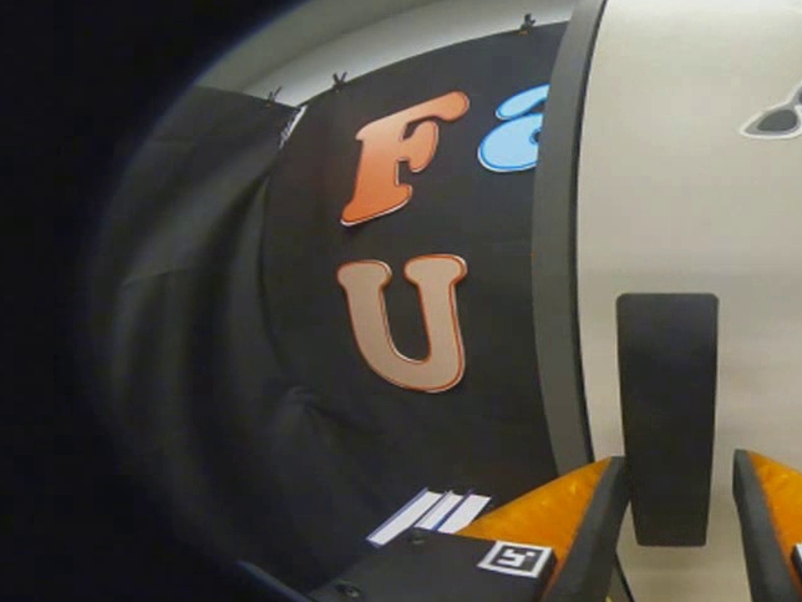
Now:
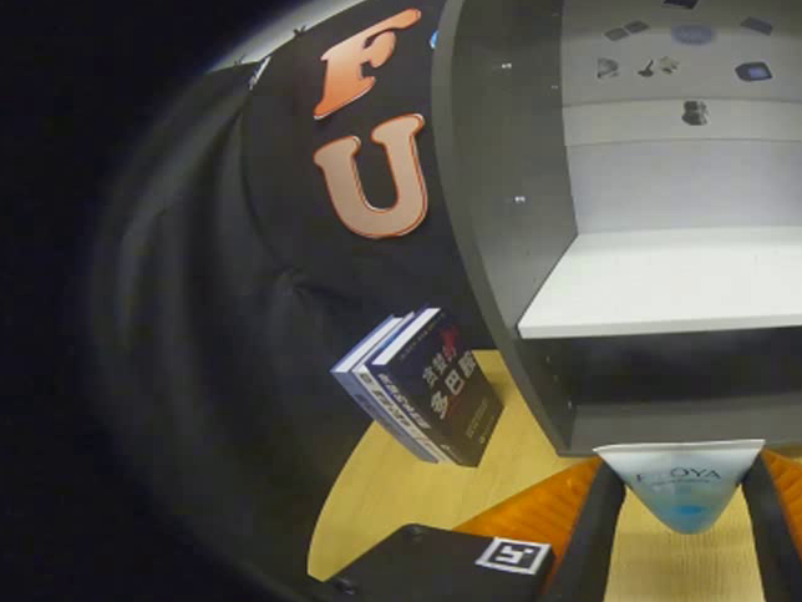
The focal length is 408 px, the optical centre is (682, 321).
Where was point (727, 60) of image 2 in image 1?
hidden
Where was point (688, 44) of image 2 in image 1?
hidden
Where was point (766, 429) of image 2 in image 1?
hidden
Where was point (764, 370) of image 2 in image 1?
hidden
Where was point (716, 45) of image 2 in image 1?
hidden
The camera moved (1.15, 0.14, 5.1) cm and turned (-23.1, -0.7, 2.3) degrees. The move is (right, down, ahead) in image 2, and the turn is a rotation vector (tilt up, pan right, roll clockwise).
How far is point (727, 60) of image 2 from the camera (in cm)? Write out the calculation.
Match in image 1: hidden, so can't triangulate
Estimated depth ≈ 44.6 cm
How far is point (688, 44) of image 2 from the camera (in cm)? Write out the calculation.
Match in image 1: hidden, so can't triangulate
Estimated depth ≈ 43.1 cm
